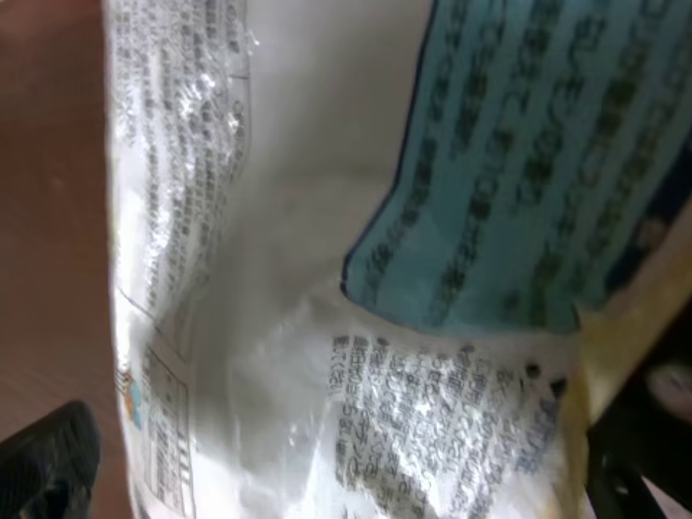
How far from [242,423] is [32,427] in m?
0.036

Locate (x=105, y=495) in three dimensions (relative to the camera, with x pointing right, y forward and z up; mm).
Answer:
(-127, 238, -124)

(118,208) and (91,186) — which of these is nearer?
(118,208)

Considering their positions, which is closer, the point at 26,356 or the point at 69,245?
the point at 69,245

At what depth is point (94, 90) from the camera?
154mm

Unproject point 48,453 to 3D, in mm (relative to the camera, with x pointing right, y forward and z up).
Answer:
(-50, 76, -33)

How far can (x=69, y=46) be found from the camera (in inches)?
6.10

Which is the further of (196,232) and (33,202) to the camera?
(33,202)

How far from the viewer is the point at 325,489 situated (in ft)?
0.288

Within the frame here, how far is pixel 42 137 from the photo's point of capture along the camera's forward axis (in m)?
0.180

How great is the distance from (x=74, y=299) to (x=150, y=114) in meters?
0.140

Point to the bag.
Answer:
(294, 247)

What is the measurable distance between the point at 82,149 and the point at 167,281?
0.100 m

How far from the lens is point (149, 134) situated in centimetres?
9.7

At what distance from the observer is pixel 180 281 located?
0.098m

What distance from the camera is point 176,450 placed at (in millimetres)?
99

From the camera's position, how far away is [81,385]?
0.219m

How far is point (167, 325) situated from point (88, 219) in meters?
0.104
